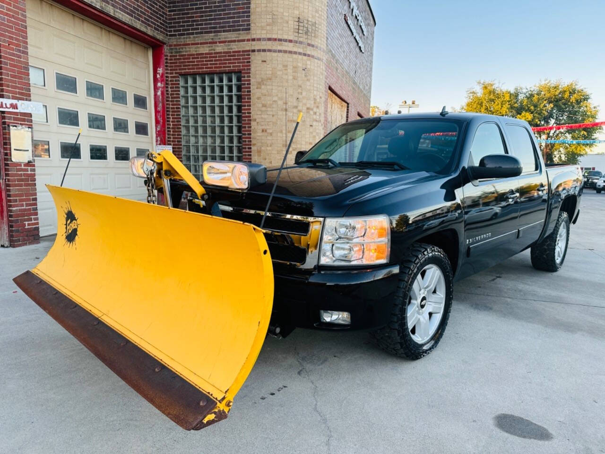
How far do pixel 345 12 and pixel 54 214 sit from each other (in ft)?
31.7

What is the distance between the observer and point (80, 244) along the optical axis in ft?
11.3

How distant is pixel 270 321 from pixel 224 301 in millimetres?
489

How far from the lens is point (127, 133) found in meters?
8.73

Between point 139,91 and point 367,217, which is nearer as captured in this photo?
point 367,217

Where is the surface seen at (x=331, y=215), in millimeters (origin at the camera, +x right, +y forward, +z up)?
(173, 2543, 66)

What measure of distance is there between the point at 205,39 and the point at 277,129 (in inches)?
100

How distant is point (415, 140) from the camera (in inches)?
151

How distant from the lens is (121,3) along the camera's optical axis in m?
7.86

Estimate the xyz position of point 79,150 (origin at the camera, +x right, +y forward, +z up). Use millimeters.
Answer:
(-3965, 7582, 1367)

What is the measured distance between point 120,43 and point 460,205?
307 inches

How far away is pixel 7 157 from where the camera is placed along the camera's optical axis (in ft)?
19.9

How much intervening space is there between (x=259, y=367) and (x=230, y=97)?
7754 millimetres

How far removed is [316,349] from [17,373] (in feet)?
6.79

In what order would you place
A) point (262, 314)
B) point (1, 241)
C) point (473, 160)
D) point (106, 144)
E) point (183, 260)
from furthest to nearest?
1. point (106, 144)
2. point (1, 241)
3. point (473, 160)
4. point (183, 260)
5. point (262, 314)

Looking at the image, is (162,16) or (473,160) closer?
(473,160)

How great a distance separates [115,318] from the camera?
2.72 meters

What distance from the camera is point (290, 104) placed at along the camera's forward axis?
9492mm

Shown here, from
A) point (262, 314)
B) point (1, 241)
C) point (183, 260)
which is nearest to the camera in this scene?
point (262, 314)

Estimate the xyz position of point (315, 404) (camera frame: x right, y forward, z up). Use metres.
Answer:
(0.08, 2.58, -1.07)

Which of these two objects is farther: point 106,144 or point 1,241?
point 106,144

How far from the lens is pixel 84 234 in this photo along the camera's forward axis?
3.42 m

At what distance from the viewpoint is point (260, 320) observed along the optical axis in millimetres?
2021
